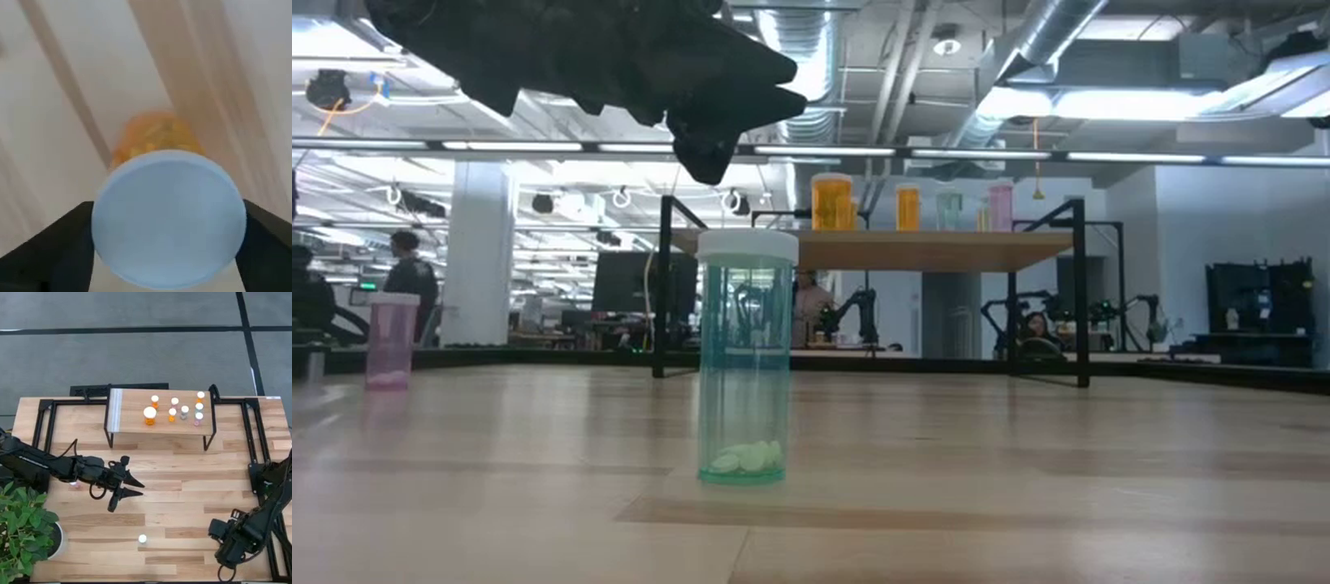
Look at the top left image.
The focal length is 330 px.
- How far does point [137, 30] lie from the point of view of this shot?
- It's 14.5cm away.
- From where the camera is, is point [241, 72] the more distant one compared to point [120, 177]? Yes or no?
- Yes.
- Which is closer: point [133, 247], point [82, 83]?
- It's point [133, 247].
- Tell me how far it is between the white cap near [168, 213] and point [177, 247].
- My estimate is 1.2cm.
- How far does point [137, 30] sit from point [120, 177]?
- It comes to 8.2cm.
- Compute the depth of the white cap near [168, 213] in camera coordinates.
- Roughly 9.2cm from the viewpoint.
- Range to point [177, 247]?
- It's roughly 9.6cm from the lens.
